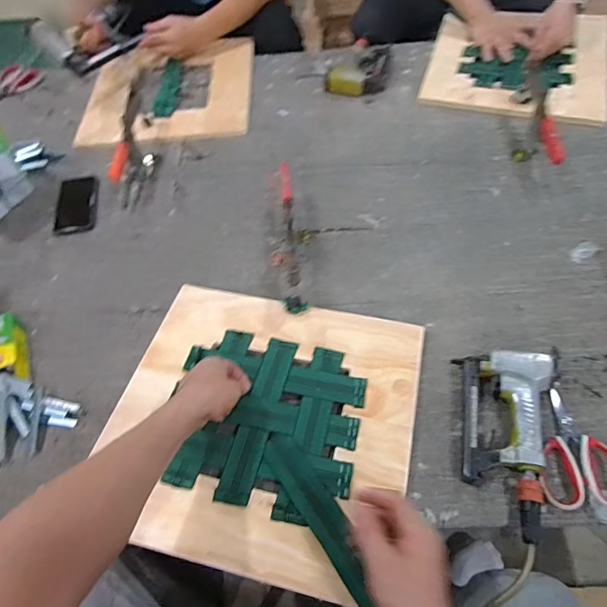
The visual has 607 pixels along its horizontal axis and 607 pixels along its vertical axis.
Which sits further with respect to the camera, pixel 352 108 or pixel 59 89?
pixel 59 89

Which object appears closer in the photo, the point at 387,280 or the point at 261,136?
the point at 387,280

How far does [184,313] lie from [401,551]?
499 mm

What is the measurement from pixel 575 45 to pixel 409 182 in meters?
0.604

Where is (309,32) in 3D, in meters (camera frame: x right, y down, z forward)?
(0.033, -1.183, 2.057)

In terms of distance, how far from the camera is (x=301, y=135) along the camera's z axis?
1010mm

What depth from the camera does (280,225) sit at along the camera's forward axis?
2.701 feet

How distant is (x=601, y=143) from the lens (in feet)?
3.019

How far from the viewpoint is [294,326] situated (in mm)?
686

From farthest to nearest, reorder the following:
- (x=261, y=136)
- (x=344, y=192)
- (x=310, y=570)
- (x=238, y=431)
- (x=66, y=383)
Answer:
(x=261, y=136), (x=344, y=192), (x=66, y=383), (x=238, y=431), (x=310, y=570)

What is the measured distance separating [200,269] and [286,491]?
0.439m

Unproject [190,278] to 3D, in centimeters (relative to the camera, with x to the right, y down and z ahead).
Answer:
(-20.2, -3.9, 78.6)

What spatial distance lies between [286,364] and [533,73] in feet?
2.583

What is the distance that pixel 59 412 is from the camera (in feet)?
2.065

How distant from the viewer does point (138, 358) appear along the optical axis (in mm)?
680

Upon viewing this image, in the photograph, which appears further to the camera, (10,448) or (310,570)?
(10,448)

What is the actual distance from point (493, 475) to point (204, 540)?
0.385 m

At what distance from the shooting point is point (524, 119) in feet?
3.171

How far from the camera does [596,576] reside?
0.889m

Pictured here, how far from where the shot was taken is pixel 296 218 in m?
0.851

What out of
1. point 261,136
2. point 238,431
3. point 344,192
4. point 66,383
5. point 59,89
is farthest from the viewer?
point 59,89

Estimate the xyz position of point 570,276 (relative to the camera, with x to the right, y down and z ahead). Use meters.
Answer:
(0.448, -0.040, 0.716)

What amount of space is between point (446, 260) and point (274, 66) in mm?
766
